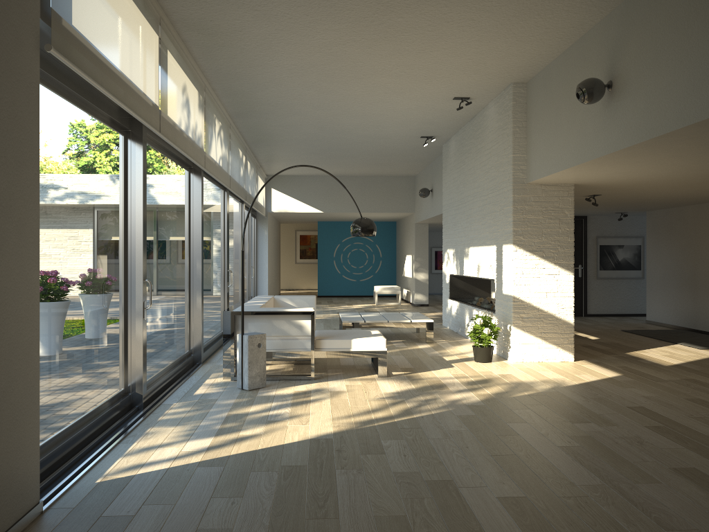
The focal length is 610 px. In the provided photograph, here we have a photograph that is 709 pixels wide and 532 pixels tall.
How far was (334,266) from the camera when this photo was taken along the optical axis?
17739mm

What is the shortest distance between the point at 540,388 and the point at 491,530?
2970 mm

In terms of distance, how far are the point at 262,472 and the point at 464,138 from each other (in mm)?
6606

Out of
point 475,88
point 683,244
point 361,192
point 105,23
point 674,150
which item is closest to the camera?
point 105,23

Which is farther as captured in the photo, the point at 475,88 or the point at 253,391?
the point at 475,88

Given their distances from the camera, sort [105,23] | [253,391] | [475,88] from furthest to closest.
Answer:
1. [475,88]
2. [253,391]
3. [105,23]

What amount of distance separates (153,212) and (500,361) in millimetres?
3952

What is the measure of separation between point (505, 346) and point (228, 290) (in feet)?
12.4

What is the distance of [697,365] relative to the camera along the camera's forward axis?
651 centimetres

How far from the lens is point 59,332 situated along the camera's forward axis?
137 inches

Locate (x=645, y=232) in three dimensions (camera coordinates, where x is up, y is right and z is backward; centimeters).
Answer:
(50, 566, -1194)

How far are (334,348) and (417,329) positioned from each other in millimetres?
3699

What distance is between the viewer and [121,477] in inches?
125

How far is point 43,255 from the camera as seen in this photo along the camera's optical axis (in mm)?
3277

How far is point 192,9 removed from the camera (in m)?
4.72

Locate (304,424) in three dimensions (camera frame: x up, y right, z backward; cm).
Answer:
(-114, -34, -421)

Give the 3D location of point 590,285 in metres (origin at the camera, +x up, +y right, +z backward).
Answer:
(-0.52, 4.56, -11.88)

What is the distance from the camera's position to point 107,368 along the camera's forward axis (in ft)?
14.0

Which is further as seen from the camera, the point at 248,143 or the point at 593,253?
the point at 593,253

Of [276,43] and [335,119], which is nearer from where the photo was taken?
[276,43]

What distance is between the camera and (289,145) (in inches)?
412

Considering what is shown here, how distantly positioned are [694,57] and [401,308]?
10440mm

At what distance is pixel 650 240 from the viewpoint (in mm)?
10616
